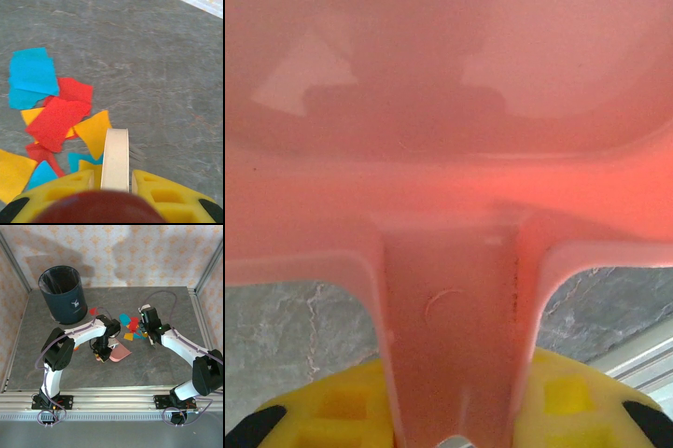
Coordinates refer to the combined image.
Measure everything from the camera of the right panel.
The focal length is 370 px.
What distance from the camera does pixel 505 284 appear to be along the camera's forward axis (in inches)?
2.40

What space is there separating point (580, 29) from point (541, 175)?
30 mm

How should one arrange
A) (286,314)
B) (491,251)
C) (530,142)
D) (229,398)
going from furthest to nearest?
(229,398) > (286,314) > (530,142) > (491,251)

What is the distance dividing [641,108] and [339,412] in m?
0.086

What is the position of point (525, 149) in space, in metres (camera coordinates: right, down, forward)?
(0.017, -0.016, 0.080)

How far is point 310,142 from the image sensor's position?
7.6cm

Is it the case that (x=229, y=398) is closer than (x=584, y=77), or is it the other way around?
(x=584, y=77)

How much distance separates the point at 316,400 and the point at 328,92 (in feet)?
0.192

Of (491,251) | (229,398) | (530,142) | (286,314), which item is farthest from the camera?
(229,398)

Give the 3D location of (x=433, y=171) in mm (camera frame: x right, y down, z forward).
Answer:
(-3, -11, 76)

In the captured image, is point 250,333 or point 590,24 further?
point 250,333

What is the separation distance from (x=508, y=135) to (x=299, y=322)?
113 millimetres

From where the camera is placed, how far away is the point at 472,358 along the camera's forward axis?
0.215 feet

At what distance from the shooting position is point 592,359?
0.206 m

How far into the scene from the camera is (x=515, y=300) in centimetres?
6.2

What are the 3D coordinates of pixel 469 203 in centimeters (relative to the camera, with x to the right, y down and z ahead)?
(0.4, -0.4, 6.4)

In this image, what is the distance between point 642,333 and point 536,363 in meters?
0.154

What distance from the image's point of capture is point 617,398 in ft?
0.205

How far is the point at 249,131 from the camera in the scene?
7.5 centimetres

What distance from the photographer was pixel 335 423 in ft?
0.197

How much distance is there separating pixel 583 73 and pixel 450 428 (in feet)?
0.254

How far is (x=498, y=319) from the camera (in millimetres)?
63
